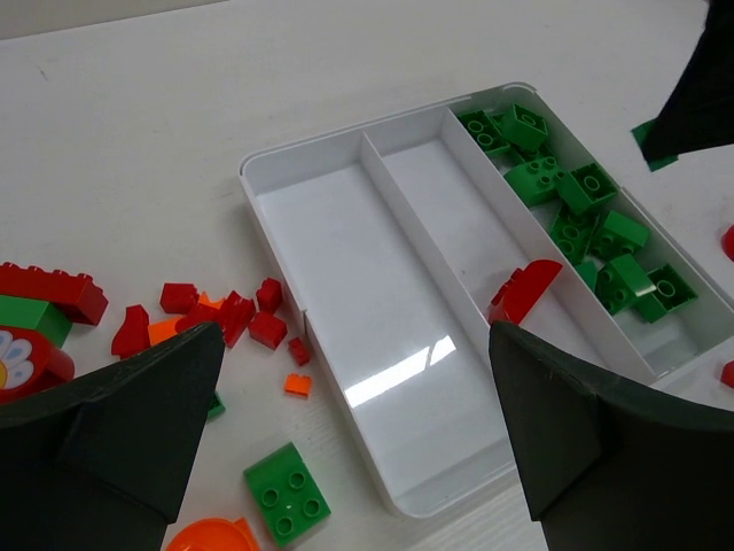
(1) How far is it, along the gripper's heading, from the fingertips to the white tray located at (393, 229)?
Solution: Close to 17.3 cm.
(2) How far is the green lego located at (287, 494) displaced sideways from the gripper fingers?
Solution: Something like 3.9 cm to the left.
(3) Identify whether the white tray located at (393, 229) is left or right of the gripper in the image.
Solution: Right, judging by the image.
